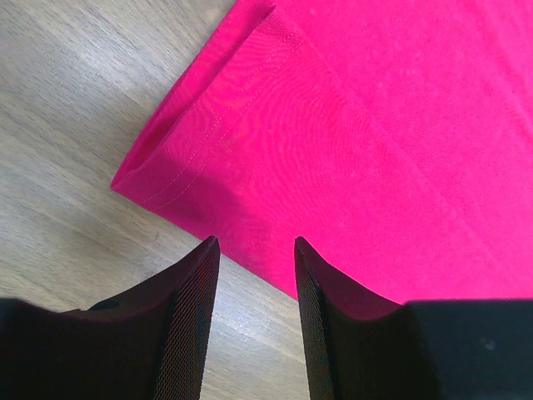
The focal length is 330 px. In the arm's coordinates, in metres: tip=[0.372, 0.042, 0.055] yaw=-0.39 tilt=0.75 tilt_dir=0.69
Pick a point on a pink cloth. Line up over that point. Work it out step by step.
Pink cloth: pixel (363, 128)
Where the gripper would land: (230, 223)
Error right in the image ≈ 0.086 m
Error up in the image ≈ 0.052 m
Image right, in the arm's axes = (cos(yaw), sin(yaw)) = (cos(-0.39), sin(-0.39)) = (0.925, -0.380)
Image up, in the arm's axes = (-sin(yaw), cos(yaw)) = (0.380, 0.925)
Move = error right × image right + error up × image up = 0.086 × (0.925, -0.380) + 0.052 × (0.380, 0.925) = (0.099, 0.015) m
Target = tip + move = (0.372, 0.042) + (0.099, 0.015) = (0.471, 0.057) m
Length of the move = √(0.099² + 0.015²) = 0.100 m
Lined up before the move (within 0.02 m)? 0.100 ≥ 0.02, so no
